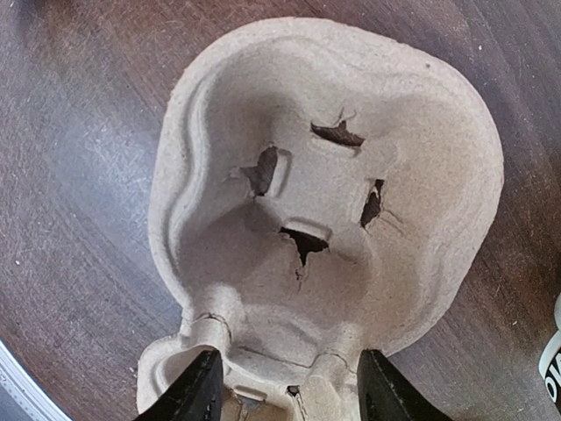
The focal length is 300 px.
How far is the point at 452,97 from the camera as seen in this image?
0.227 ft

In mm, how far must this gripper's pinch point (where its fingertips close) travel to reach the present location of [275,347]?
9

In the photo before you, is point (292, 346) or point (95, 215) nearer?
point (292, 346)

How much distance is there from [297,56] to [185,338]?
0.10 m

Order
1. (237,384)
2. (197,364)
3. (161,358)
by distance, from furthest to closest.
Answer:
(237,384)
(161,358)
(197,364)

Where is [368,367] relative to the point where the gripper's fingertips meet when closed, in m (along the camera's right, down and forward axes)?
(0.026, -0.003, -0.007)

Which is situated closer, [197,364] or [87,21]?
[197,364]

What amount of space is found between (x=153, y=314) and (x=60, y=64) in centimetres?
15.5

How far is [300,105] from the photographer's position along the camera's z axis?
10.3cm

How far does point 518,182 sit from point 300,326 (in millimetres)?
120

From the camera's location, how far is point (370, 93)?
0.252ft

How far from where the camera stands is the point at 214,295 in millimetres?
98

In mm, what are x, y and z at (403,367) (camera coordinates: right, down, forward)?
(67, 90, 142)

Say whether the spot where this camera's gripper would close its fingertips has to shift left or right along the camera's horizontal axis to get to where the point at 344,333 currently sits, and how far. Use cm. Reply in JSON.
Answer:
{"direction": "right", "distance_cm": 2.0}

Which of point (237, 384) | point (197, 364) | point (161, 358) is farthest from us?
point (237, 384)

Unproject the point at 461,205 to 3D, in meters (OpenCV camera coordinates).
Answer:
(0.053, -0.001, 0.078)

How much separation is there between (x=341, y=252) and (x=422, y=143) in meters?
0.06

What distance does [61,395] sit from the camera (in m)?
0.20

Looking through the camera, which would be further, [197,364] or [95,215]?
[95,215]

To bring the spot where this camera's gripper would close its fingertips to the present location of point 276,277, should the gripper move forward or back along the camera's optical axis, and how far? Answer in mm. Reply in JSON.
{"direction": "forward", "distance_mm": 20}

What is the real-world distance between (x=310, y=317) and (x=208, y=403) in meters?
0.05

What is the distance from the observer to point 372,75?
0.07 metres

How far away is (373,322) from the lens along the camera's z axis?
9.8 centimetres

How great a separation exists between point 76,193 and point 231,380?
0.462ft

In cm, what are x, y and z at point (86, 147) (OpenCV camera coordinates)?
(-10.6, -3.2, 13.3)

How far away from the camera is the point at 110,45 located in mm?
118

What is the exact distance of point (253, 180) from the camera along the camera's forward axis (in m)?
0.12
